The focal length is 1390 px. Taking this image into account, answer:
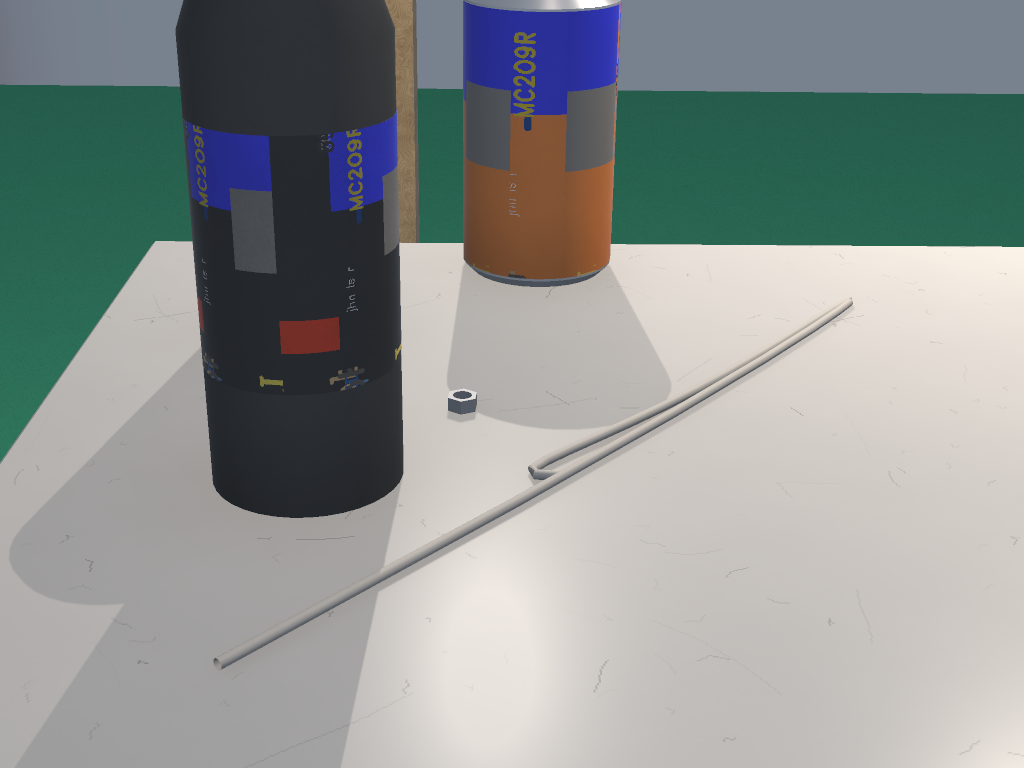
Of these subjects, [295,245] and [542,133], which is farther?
[542,133]

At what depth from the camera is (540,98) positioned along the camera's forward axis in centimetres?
56.3

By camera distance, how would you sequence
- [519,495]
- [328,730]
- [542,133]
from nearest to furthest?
[328,730]
[519,495]
[542,133]

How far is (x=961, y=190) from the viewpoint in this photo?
3.683m

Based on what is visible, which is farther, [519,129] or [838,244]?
[838,244]

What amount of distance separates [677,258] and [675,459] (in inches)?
8.11

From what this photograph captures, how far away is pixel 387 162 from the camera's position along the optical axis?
1.273 ft

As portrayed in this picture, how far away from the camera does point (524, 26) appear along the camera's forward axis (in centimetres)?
55.2

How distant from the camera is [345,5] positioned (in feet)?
1.190

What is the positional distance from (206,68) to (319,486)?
4.88 inches

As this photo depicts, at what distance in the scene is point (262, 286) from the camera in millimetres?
383

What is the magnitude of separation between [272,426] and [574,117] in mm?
229

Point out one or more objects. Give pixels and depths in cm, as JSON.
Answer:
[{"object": "nut", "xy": [462, 401], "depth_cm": 47.8}]

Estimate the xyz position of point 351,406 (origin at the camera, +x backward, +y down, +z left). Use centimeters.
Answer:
(-40.3, 0.7, 4.7)

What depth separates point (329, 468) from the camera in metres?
0.407

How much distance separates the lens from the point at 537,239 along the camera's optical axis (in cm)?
58.7

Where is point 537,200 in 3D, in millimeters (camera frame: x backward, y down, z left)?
(-580, -77, -11)

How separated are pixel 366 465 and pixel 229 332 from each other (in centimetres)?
5.7
